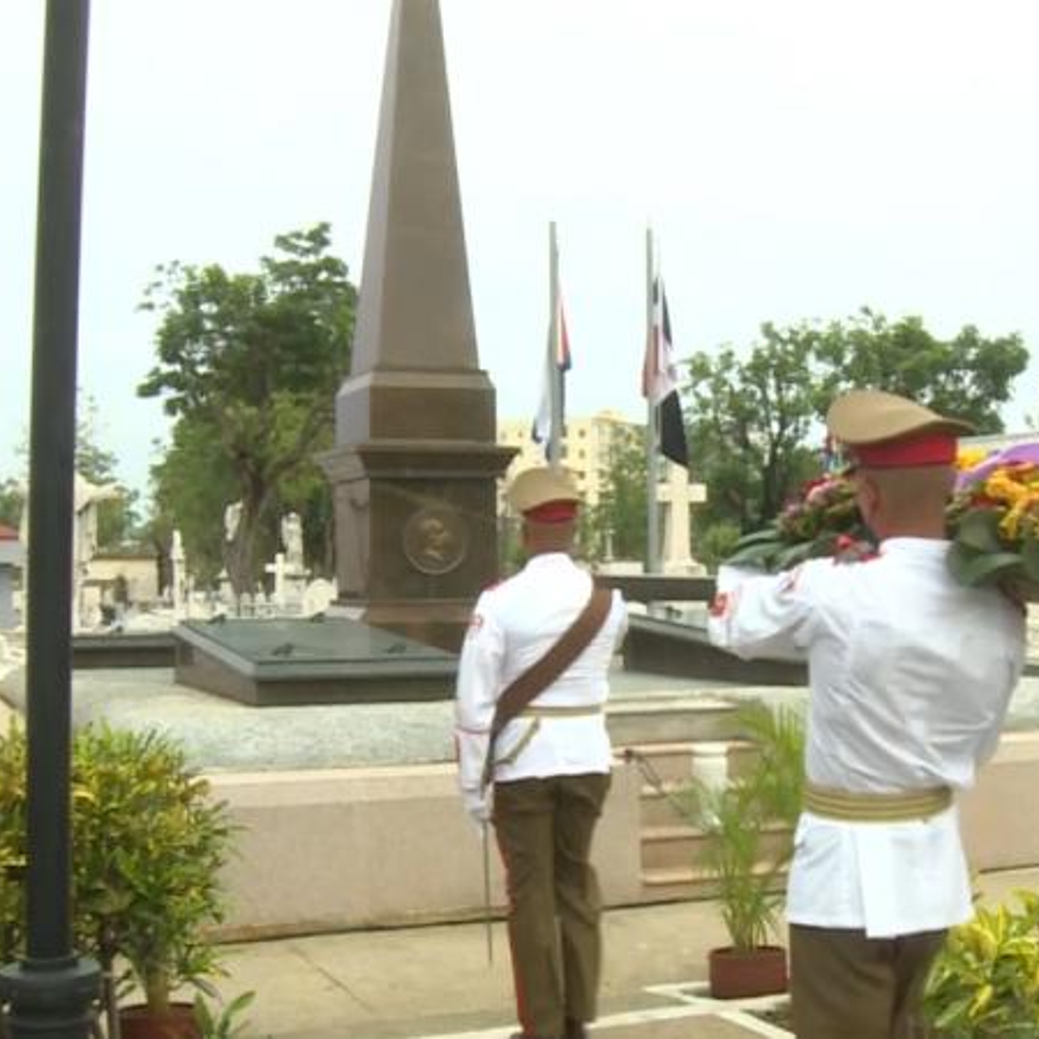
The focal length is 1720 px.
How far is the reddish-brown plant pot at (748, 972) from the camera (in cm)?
641.8
